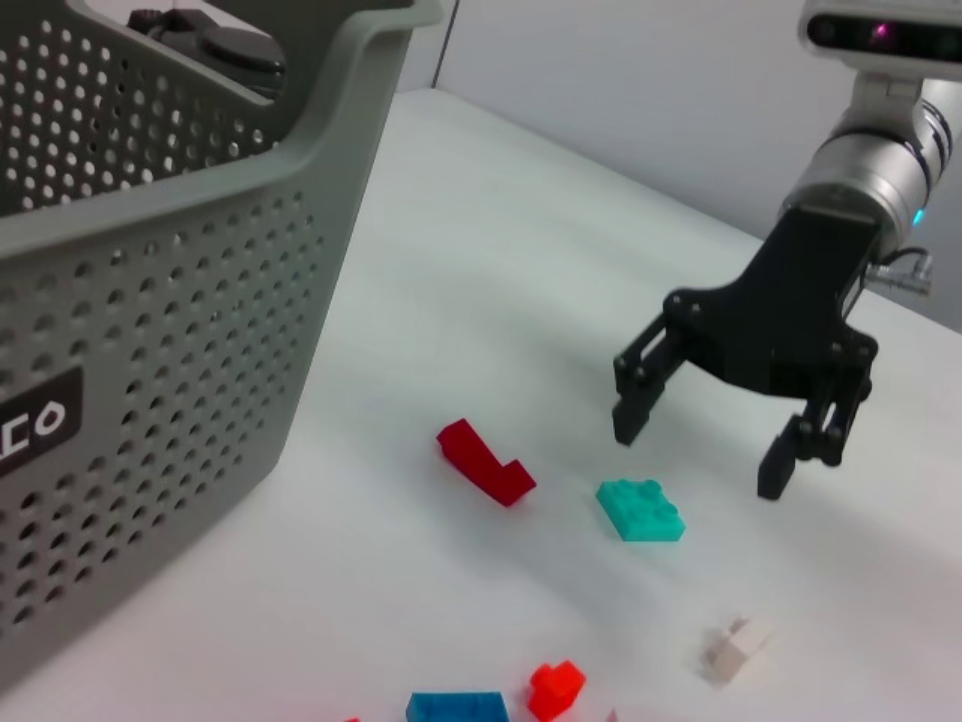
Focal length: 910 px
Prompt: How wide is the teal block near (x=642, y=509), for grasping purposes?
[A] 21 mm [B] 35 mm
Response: B

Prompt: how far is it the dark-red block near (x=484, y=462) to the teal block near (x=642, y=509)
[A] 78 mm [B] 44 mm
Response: A

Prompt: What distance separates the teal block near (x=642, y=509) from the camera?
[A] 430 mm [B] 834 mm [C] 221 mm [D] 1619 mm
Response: A

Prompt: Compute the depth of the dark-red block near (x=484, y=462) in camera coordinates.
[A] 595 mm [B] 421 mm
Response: B

